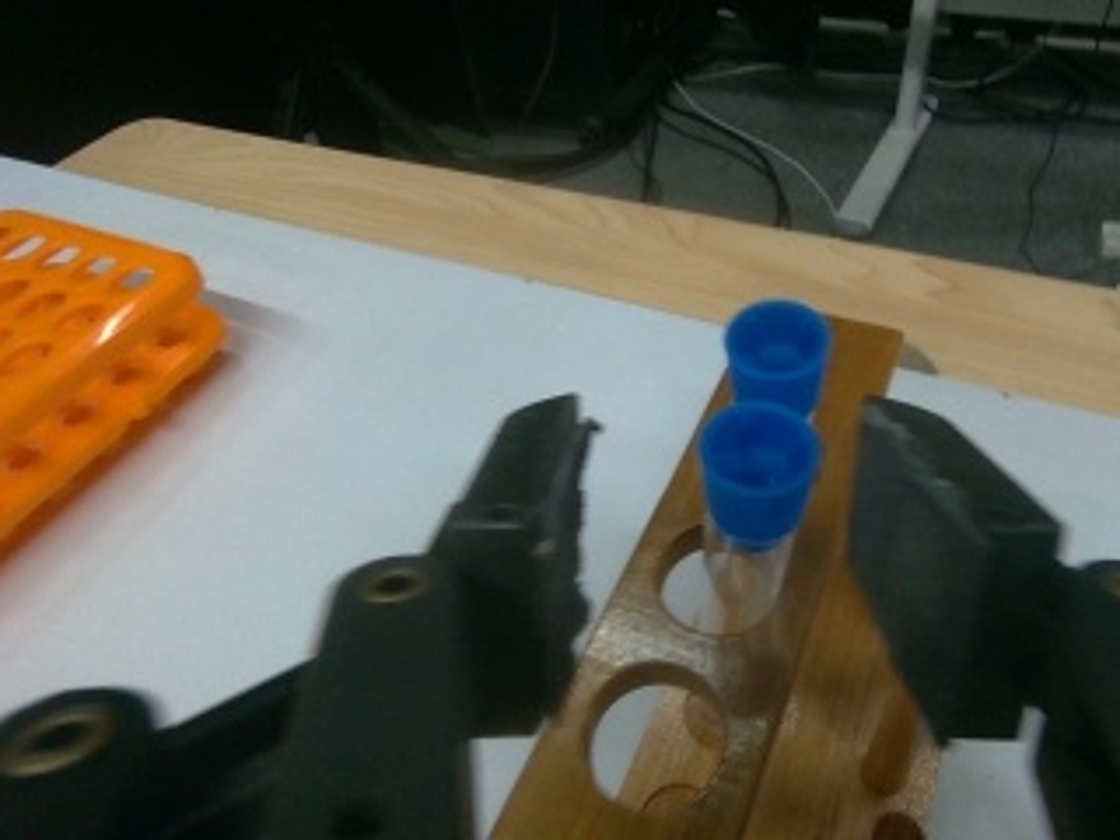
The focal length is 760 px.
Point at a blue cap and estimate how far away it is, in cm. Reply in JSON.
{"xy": [761, 442], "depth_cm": 10.9}
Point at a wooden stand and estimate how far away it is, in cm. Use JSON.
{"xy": [831, 750], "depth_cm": 18.2}
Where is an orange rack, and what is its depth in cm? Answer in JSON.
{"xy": [57, 330], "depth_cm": 27.1}
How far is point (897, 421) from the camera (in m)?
0.092
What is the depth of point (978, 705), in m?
0.074
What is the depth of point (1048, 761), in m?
0.067
